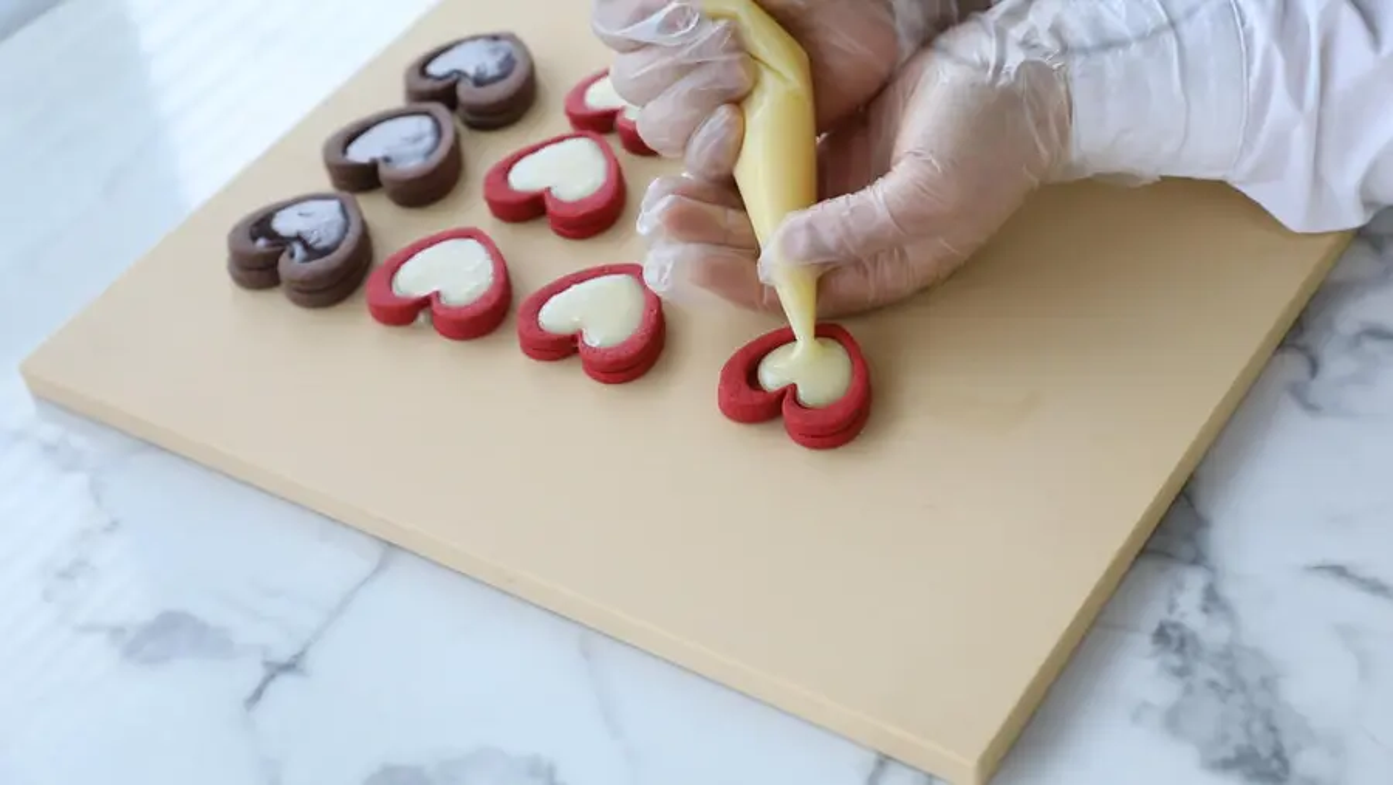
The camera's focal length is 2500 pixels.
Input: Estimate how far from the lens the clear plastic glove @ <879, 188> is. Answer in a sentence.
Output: The z-distance from the camera to the clear plastic glove @ <879, 188> is 868mm.
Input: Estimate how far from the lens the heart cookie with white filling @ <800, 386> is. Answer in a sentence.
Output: The z-distance from the camera to the heart cookie with white filling @ <800, 386> is 862mm.
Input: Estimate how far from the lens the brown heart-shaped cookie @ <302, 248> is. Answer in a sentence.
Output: The z-distance from the camera to the brown heart-shaped cookie @ <302, 248> is 949mm.
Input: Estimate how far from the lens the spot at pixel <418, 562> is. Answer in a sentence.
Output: The z-distance from the camera to the spot at pixel <418, 562> is 858mm.
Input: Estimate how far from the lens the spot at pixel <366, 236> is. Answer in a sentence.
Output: The z-distance from the camera to the spot at pixel <366, 236> is 952mm.
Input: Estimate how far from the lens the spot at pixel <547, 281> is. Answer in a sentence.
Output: The z-distance from the camera to the spot at pixel <547, 281> is 935mm.
